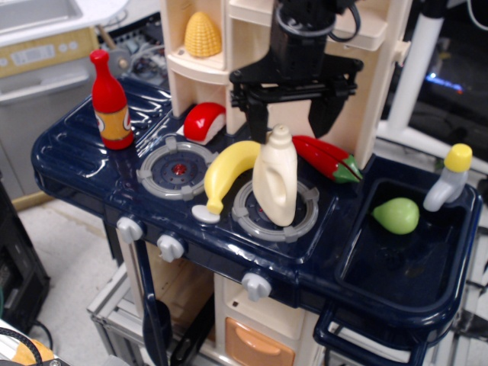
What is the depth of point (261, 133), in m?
0.376
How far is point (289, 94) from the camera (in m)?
0.361
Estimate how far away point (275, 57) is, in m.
0.352
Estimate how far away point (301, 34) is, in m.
0.303
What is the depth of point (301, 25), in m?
0.306
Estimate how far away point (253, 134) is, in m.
0.377
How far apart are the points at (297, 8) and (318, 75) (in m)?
0.059
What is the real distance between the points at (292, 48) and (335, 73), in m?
0.047
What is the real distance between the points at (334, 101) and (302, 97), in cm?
2.5
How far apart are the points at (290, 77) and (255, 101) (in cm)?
3.1
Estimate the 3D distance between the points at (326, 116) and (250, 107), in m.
0.066
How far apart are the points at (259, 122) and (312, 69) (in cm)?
5.8
